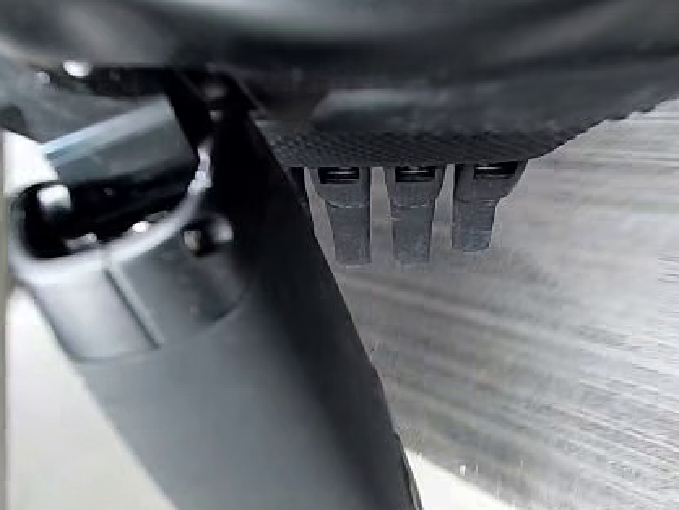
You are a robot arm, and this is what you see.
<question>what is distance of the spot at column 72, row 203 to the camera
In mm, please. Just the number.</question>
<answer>55</answer>
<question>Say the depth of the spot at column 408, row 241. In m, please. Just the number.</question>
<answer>0.165</answer>
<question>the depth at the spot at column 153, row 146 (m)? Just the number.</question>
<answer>0.052</answer>
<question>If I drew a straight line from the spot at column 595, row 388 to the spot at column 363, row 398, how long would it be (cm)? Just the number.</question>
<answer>60.2</answer>
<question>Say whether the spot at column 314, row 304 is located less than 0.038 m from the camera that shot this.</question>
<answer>Nope</answer>
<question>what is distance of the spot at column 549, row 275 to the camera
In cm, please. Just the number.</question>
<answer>60.7</answer>
